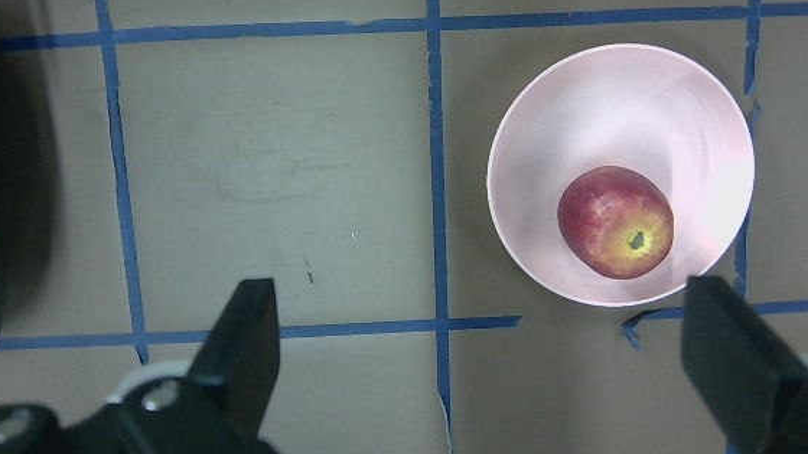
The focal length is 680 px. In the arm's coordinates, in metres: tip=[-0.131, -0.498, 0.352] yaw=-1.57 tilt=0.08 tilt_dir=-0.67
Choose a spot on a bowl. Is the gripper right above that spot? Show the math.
Bowl: at (638, 107)
Going straight down, the gripper lands at: (433, 114)
Error right in the image ~ 0.155 m
Error up in the image ~ 0.004 m
Image right, in the arm's axes = (cos(yaw), sin(yaw)) = (cos(-1.57), sin(-1.57)) = (0.001, -1.000)
Image up, in the arm's axes = (-sin(yaw), cos(yaw)) = (1.000, 0.001)
Move = error right * image right + error up * image up = 0.155 * (0.001, -1.000) + 0.004 * (1.000, 0.001) = (0.004, -0.155) m
Target = tip + move = (-0.131, -0.498) + (0.004, -0.155) = (-0.127, -0.653) m
Distance to move = sqrt(0.004**2 + (-0.155)**2) = 0.155 m
Lined up (within 0.02 m)? 0.155 >= 0.02, so no
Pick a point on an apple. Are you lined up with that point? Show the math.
Apple: at (615, 219)
Going straight down, the gripper lands at: (433, 114)
Error right in the image ~ 0.119 m
Error up in the image ~ -0.064 m
Image right, in the arm's axes = (cos(yaw), sin(yaw)) = (cos(-1.57), sin(-1.57)) = (0.001, -1.000)
Image up, in the arm's axes = (-sin(yaw), cos(yaw)) = (1.000, 0.001)
Move = error right * image right + error up * image up = 0.119 * (0.001, -1.000) + (-0.064) * (1.000, 0.001) = (-0.064, -0.119) m
Target = tip + move = (-0.131, -0.498) + (-0.064, -0.119) = (-0.195, -0.617) m
Distance to move = sqrt((-0.064)**2 + (-0.119)**2) = 0.135 m
Lined up (within 0.02 m)? 0.135 >= 0.02, so no
